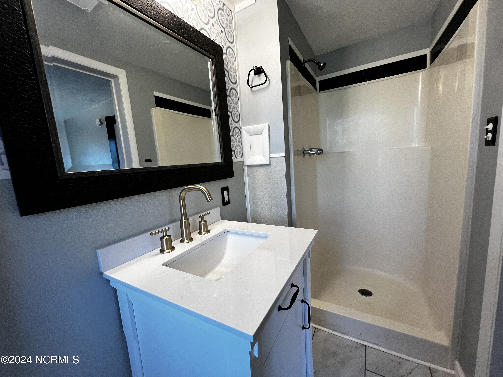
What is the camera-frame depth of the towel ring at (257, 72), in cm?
120.4
